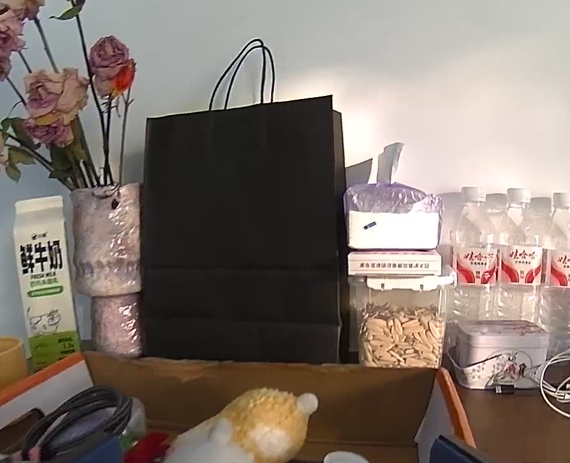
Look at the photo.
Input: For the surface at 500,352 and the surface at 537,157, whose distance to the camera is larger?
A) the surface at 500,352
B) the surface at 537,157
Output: B) the surface at 537,157
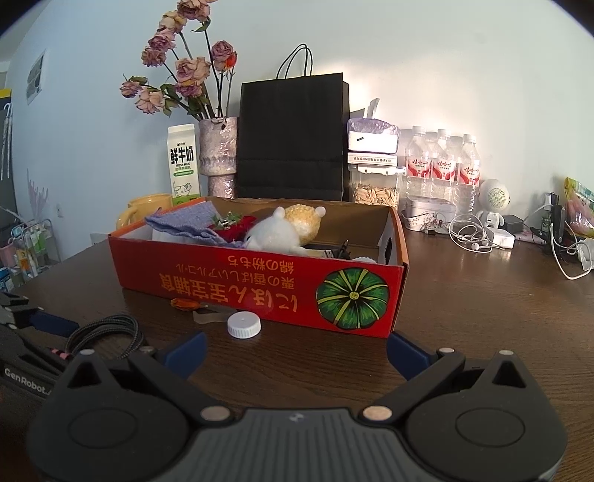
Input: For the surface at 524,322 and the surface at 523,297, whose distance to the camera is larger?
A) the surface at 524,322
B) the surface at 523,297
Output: B) the surface at 523,297
